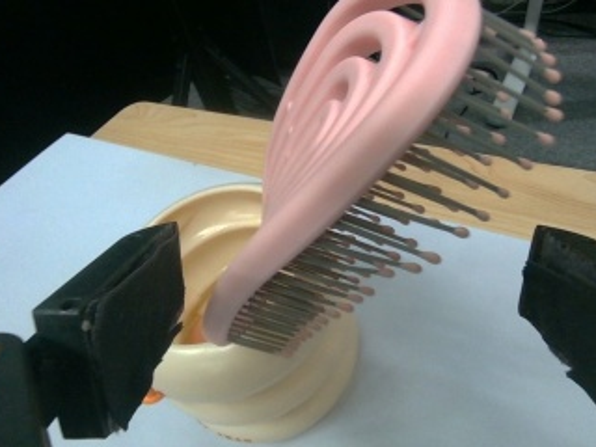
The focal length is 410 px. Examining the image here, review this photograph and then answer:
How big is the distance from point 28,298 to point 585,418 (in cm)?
36.4

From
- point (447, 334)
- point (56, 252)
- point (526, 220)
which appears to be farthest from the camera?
point (56, 252)

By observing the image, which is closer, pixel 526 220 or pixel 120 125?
pixel 526 220

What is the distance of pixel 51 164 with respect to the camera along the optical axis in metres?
0.434

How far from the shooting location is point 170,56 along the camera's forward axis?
137.4cm

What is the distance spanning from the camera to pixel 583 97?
1.210 meters

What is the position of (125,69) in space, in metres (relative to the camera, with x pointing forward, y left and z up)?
(1.248, 0.525, 0.470)

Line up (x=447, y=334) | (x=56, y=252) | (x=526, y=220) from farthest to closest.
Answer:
(x=56, y=252) > (x=526, y=220) > (x=447, y=334)

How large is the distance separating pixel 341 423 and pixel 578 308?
0.531 feet

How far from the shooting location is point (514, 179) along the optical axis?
0.311m

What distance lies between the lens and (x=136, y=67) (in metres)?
1.281

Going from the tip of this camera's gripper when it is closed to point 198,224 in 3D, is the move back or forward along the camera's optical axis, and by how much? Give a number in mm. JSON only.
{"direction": "forward", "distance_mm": 94}

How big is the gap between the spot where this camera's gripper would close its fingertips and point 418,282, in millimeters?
154

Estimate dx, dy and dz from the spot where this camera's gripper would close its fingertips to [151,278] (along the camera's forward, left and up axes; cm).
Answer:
(-3.5, 4.0, -0.4)

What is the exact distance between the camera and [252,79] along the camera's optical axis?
4.508ft

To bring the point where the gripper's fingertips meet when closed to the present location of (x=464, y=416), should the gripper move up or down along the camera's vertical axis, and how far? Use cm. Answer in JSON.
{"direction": "down", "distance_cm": 8.9}

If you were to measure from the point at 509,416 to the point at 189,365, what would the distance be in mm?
155

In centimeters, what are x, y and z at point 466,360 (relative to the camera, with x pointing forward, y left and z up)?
(21.3, -9.0, -7.3)

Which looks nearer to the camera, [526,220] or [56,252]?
[526,220]

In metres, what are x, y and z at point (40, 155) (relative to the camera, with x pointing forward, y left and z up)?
(0.451, 0.283, 0.075)

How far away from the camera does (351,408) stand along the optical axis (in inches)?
8.28

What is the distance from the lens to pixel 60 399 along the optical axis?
0.211 ft

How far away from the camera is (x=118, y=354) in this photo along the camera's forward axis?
66 millimetres

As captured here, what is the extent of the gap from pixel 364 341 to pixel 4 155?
3.718ft

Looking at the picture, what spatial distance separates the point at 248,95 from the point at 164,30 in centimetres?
33.7

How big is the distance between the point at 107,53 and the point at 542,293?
1348 millimetres

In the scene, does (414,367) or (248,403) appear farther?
(414,367)
